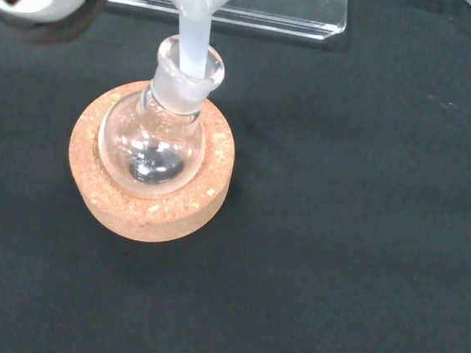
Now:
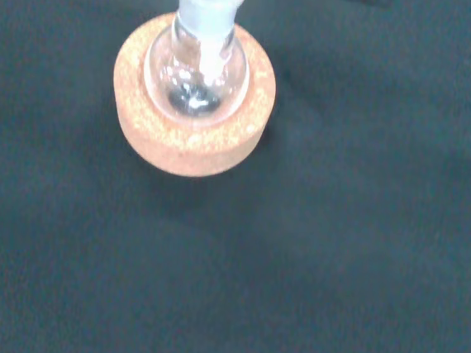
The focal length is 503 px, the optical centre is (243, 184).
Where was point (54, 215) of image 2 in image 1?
[19, 298]
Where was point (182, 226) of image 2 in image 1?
[151, 297]
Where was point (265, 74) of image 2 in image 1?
[223, 135]
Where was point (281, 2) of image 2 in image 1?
[239, 56]
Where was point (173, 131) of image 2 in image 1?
[132, 202]
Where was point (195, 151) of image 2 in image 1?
[156, 220]
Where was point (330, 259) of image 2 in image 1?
[307, 316]
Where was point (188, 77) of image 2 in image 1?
[142, 148]
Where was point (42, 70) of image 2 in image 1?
[2, 150]
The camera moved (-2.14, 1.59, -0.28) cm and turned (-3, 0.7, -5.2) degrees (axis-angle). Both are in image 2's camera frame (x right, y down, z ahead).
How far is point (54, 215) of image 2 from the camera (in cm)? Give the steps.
Match in image 1: (19, 298)
Lens distortion: small
With the camera's turn undone = (19, 298) rotated by (3, -0.7, 5.2) degrees = (6, 250)
Parallax in x = 6 - 54 = -48 px
Pixels from centre = 6 - 243 = -237 px
Depth = (focal length * move right - pixels from centre * move ahead) / parallax = (503 * (-2.14) - (-237) * (-0.28)) / (-48) = (-1076.42 - 66.36) / (-48) = -1142.78 / (-48) = 23.8 cm
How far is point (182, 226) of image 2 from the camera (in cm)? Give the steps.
Match in image 1: (151, 297)
Lens distortion: small
With the camera's turn undone = (151, 297) rotated by (3, -0.7, 5.2) degrees = (137, 261)
Parallax in x = 137 - 182 = -45 px
Pixels from centre = 137 - 243 = -106 px
Depth = (focal length * move right - pixels from centre * move ahead) / parallax = (503 * (-2.14) - (-106) * (-0.28)) / (-45) = (-1076.42 - 29.68) / (-45) = -1106.1 / (-45) = 24.6 cm
